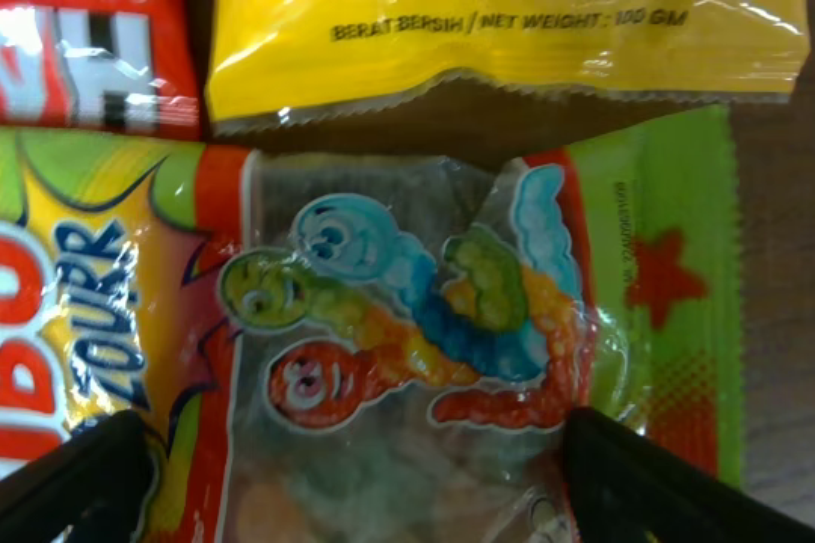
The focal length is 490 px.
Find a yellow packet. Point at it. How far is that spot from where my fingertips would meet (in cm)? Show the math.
Where the fingertips would meet: pixel (347, 449), depth: about 9.5 cm
Yellow packet: pixel (347, 55), depth: about 9.0 cm
Forward = object depth - fingertip depth = 9.0 - 9.5 = -0.5 cm
Right of the fingertips: about 0.0 cm
Down from the fingertips: about -7.5 cm
Distance = sqrt(forward^2 + right^2 + down^2) = sqrt((-0.5)^2 + 0.0^2 + (-7.5)^2) = 7.5 cm
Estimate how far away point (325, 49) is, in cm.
9.0
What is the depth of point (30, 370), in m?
0.091
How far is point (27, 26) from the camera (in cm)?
8.8
